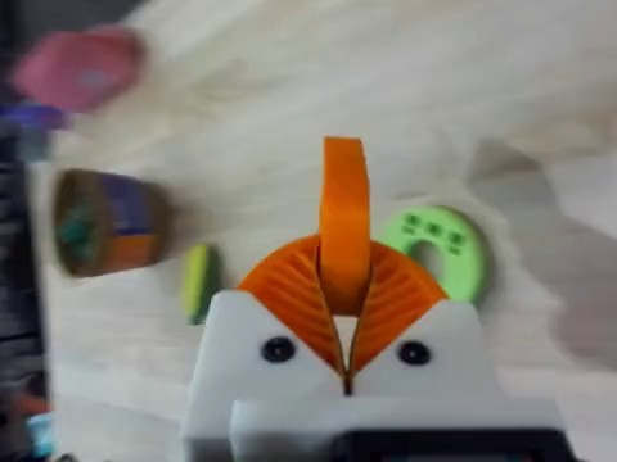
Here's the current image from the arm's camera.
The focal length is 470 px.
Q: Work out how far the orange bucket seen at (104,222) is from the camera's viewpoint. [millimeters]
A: 558
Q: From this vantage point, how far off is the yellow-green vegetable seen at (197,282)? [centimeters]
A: 54.2
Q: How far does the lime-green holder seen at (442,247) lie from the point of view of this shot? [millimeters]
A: 347
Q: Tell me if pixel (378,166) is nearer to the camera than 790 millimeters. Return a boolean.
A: true
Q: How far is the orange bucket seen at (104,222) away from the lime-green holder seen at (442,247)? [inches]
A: 15.6
